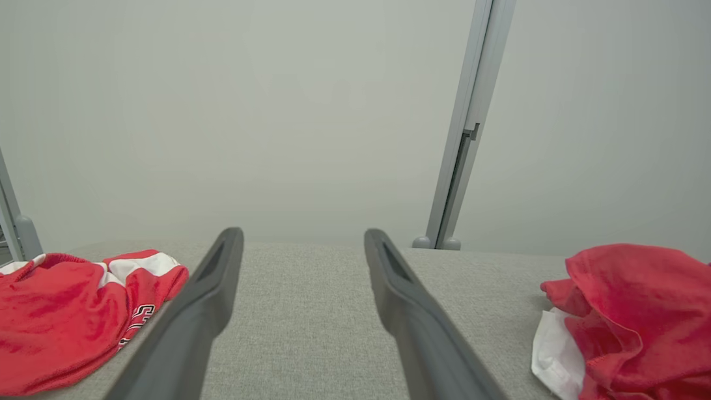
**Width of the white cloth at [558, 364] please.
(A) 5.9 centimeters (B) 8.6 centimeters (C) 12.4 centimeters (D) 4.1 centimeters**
D

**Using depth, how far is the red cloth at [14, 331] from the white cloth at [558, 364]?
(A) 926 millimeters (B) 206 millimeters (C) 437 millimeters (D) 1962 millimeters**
C

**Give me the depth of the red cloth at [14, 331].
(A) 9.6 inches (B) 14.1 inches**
A

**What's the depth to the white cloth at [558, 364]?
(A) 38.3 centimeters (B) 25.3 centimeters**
B

